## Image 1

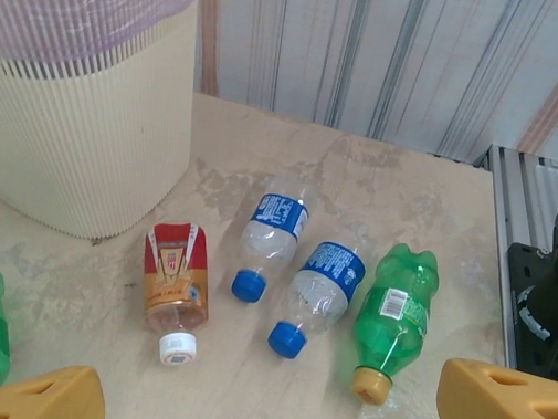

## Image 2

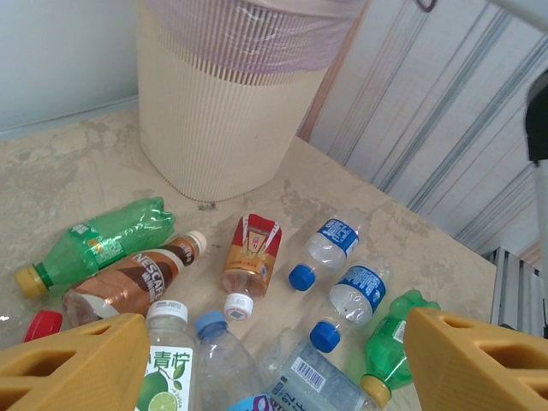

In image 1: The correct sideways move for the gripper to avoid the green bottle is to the left.
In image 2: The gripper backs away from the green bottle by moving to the right.
